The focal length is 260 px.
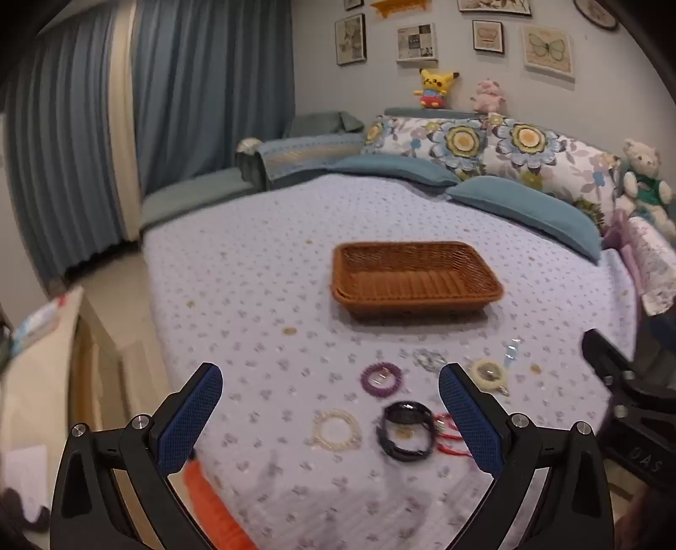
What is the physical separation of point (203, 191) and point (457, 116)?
153.7cm

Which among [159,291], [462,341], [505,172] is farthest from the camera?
[505,172]

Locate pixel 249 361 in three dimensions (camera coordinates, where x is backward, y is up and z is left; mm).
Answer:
(-349, -102, 118)

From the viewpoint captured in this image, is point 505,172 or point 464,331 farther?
point 505,172

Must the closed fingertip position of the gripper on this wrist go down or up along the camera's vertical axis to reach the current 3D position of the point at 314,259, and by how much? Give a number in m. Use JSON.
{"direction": "up", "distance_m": 0.104}

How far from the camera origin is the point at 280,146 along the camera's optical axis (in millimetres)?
1191

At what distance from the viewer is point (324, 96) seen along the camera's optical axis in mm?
1815

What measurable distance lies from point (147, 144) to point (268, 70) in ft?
4.325

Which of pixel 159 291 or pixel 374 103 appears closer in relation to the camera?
pixel 159 291

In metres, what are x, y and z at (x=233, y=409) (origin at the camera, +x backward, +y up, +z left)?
(-0.282, -0.149, 0.122)

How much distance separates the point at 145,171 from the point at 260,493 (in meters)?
2.222

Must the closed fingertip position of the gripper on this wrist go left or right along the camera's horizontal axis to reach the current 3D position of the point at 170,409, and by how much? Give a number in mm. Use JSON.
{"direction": "left", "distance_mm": 58}

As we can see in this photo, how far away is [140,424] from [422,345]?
0.370 m

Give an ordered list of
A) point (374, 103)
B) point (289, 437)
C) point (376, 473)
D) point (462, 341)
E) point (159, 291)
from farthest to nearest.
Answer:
1. point (374, 103)
2. point (159, 291)
3. point (462, 341)
4. point (289, 437)
5. point (376, 473)

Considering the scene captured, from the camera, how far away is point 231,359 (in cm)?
35.0

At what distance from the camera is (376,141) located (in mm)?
1290

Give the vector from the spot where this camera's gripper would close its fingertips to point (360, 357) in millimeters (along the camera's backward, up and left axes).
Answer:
(-225, -60, -39)

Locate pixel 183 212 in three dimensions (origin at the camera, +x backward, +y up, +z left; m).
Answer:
(-1.167, 0.401, 0.777)

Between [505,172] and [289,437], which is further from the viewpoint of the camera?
[505,172]

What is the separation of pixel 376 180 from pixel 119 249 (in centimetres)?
232.1

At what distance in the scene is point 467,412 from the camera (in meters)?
0.083

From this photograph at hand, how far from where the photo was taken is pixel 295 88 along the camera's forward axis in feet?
6.662

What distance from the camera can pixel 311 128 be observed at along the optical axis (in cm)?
191.7

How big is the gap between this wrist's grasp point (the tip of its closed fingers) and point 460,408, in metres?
0.068

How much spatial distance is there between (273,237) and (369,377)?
20.25 inches

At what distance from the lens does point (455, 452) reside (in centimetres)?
21.9

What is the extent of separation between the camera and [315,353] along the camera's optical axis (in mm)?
363
